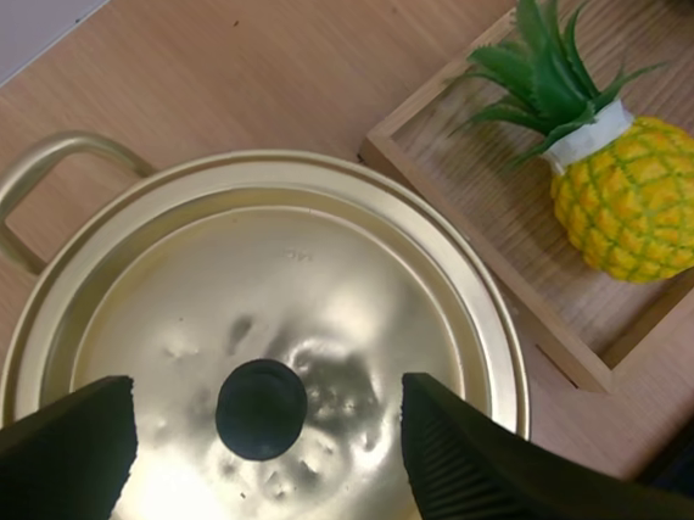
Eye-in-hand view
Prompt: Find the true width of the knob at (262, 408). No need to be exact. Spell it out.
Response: Three centimetres

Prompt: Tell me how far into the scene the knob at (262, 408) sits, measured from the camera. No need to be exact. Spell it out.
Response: Thirteen centimetres

